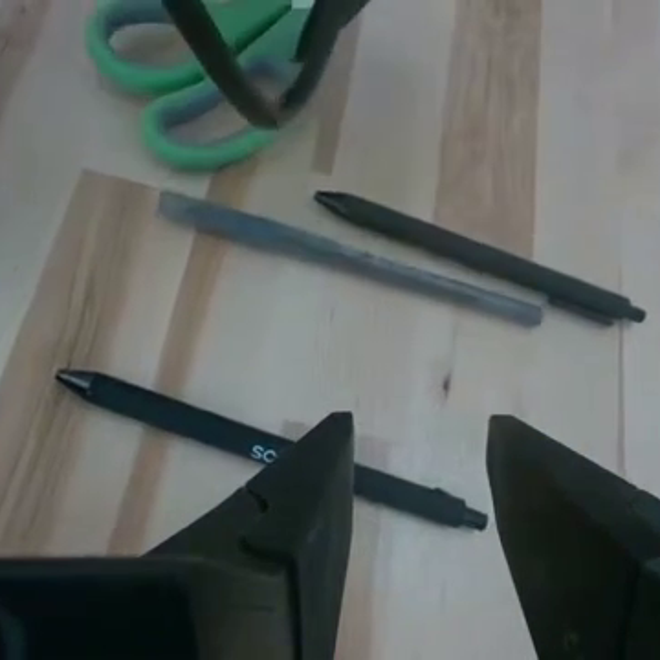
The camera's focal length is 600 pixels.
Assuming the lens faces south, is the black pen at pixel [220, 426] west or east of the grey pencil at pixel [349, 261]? East.
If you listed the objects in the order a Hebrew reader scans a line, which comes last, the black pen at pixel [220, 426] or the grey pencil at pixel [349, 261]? The black pen.
